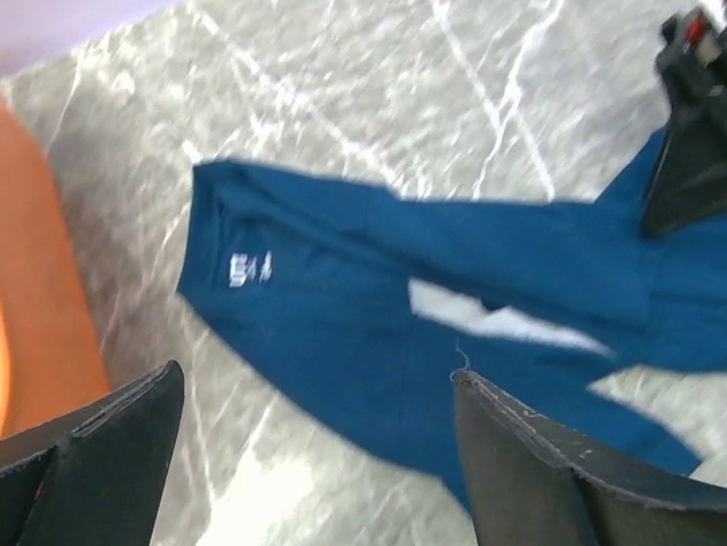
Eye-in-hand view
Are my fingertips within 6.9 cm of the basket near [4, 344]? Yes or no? no
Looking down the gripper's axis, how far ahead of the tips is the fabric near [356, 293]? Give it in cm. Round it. 18
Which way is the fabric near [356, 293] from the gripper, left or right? right
